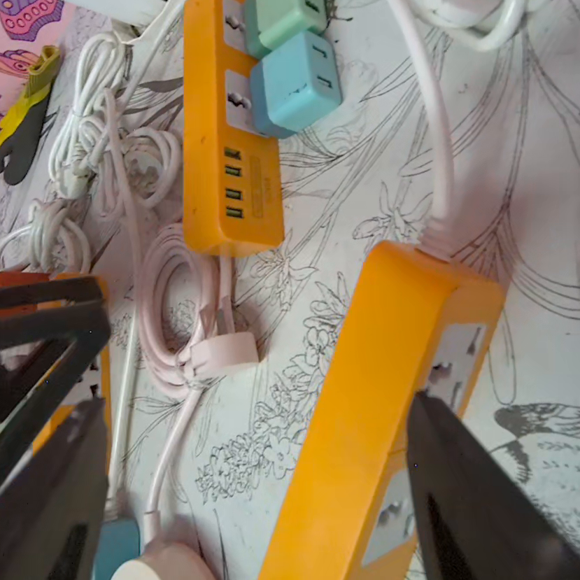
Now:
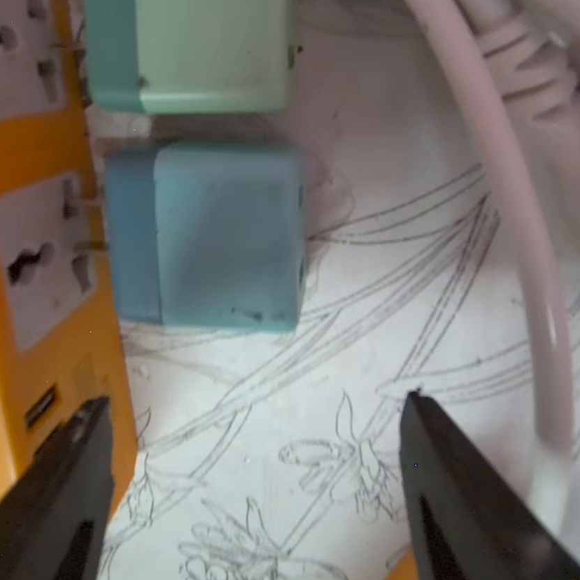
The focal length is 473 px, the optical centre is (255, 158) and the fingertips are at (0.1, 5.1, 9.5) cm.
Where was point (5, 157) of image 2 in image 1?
[229, 57]
